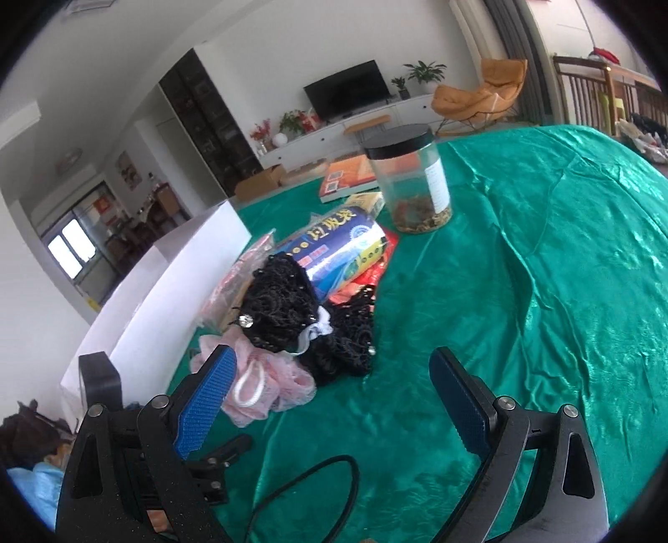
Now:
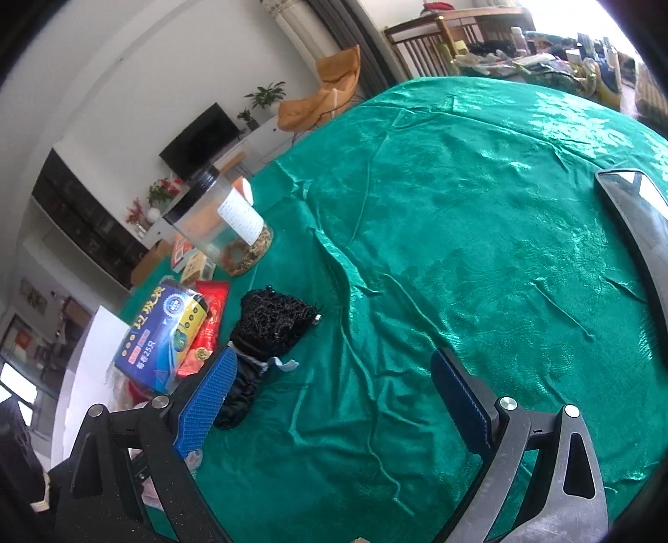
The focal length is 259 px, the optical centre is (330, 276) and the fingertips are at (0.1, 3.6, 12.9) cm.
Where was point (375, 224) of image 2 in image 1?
[551, 250]
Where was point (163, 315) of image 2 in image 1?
[347, 239]
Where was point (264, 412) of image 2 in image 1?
[420, 368]
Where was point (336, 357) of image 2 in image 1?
[505, 344]
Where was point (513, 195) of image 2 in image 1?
[647, 283]
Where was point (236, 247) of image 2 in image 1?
[414, 207]
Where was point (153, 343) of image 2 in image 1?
[327, 261]
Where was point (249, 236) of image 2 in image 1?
[439, 204]
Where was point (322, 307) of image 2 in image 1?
[500, 298]
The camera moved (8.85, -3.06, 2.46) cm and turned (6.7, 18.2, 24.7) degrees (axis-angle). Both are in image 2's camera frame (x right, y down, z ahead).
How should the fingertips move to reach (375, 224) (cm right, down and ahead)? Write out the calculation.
Match in image 1: (551, 250)
Lens distortion: too large to triangulate
Depth by eye ~ 22.7 cm
Right of the camera ~ 4.0 cm
Down from the camera ~ -4.7 cm
Offset = (right, down, depth) - fingertips = (4.0, -4.7, 22.7) - (0.1, 3.6, 12.9) = (3.9, -8.3, 9.8) cm
If I closed now, would that point be between the fingertips? no
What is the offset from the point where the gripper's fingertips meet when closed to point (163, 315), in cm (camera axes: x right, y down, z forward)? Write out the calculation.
Match in image 1: (347, 239)
Lens distortion: too large to triangulate
Depth by eye ~ 20.0 cm
Right of the camera ~ -15.4 cm
Down from the camera ~ 3.6 cm
Offset = (right, down, depth) - fingertips = (-15.4, 3.6, 20.0) - (0.1, 3.6, 12.9) = (-15.5, 0.0, 7.1) cm
If I closed now, would that point be between the fingertips? no
